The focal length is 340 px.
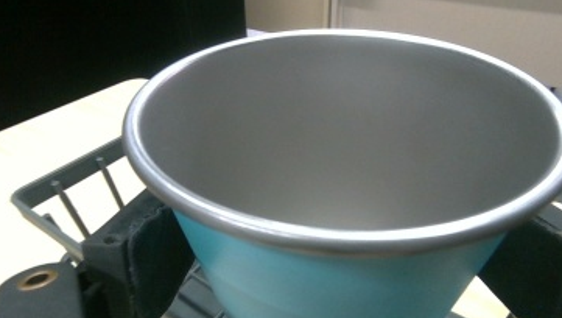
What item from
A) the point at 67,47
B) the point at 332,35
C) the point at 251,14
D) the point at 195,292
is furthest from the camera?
the point at 251,14

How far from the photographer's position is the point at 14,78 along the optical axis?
2.609ft

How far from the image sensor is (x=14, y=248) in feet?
0.810

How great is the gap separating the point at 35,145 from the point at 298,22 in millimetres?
1313

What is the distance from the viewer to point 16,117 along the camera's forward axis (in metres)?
0.821

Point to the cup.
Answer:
(341, 286)

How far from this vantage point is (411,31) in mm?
1339

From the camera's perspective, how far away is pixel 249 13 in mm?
1566

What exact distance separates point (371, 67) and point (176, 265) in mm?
71

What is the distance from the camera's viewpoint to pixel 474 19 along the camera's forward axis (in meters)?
1.209

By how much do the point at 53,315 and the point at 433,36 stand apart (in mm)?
1495

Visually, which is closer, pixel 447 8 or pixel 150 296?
pixel 150 296

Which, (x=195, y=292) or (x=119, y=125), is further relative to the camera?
(x=119, y=125)

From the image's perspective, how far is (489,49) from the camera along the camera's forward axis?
4.066 ft

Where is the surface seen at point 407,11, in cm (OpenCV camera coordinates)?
(49.0, -57.0, 130.1)

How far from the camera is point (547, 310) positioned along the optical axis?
0.062 meters

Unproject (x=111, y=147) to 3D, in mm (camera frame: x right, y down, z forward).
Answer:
(-79, -5, 160)

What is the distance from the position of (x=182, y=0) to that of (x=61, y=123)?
0.823m
